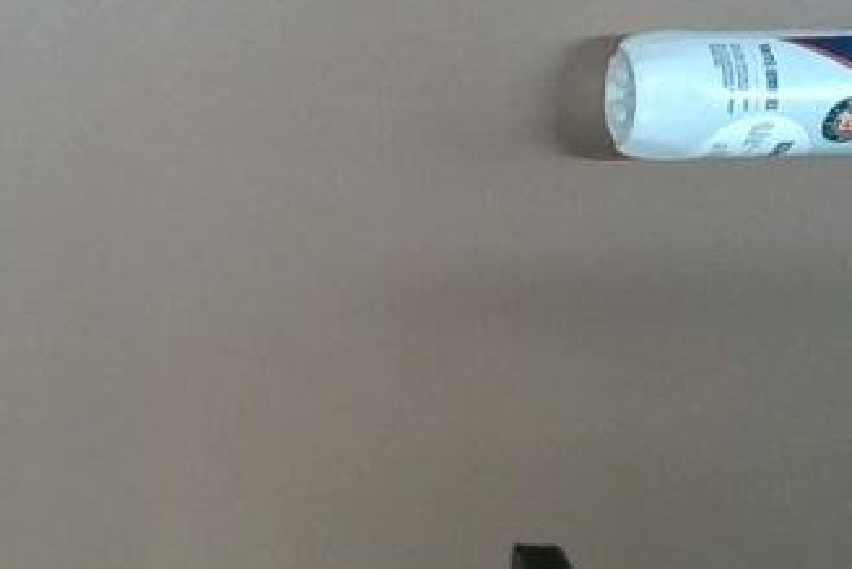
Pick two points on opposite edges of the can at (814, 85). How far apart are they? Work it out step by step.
Physical span ≈ 6.7 cm
Opposite edges: (814, 34), (816, 154)
Apparent span = √((816 − 814)² + (154 − 34)²) = 120 px
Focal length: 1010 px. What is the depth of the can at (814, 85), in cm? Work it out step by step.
Depth = focal length × physical span ÷ apparent span = 1010 × 6.7 ÷ 120 = 56.4 cm
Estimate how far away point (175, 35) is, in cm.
62.3
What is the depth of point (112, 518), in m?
0.695
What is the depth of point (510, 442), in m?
0.677
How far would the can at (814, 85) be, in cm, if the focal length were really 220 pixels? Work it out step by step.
Depth = focal length × physical span ÷ apparent span = 220 × 6.7 ÷ 120 = 12.3 cm
